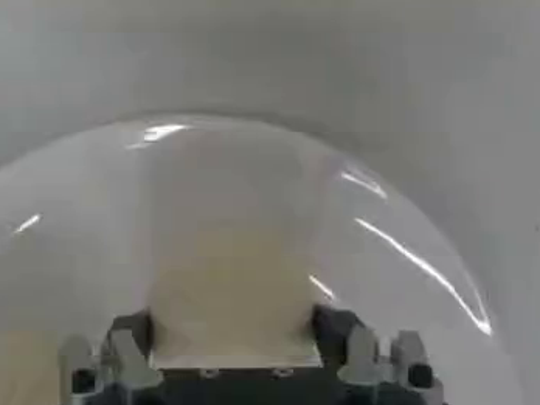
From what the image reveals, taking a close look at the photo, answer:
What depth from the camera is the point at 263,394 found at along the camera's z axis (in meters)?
0.126

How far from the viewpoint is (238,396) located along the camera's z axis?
12.5 centimetres

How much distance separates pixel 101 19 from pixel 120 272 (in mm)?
122

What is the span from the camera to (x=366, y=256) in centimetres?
24.5

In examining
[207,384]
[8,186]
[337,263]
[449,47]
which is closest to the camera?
[207,384]

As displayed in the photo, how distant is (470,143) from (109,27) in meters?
0.194

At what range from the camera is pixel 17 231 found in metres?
0.207

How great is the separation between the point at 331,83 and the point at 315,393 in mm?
173

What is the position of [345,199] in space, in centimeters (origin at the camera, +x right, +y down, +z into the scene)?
(3.4, -0.1, 24.3)

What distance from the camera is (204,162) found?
0.224 meters

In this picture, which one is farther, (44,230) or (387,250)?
(387,250)

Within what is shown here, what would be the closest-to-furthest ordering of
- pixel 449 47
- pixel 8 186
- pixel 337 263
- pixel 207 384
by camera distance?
pixel 207 384 < pixel 8 186 < pixel 337 263 < pixel 449 47

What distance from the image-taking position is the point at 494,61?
0.284 m

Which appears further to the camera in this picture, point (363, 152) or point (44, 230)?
point (363, 152)

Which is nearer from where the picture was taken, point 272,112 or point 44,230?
point 44,230

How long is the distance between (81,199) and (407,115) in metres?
0.168

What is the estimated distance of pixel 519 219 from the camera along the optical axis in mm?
282

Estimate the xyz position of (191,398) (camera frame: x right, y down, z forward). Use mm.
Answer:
(-19, 48, 123)

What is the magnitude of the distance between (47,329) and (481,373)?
211 mm

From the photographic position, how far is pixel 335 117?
0.858 feet

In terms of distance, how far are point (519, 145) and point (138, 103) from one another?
0.201 meters

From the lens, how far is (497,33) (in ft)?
0.936

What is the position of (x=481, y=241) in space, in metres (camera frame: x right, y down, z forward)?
(0.109, 0.020, 0.276)
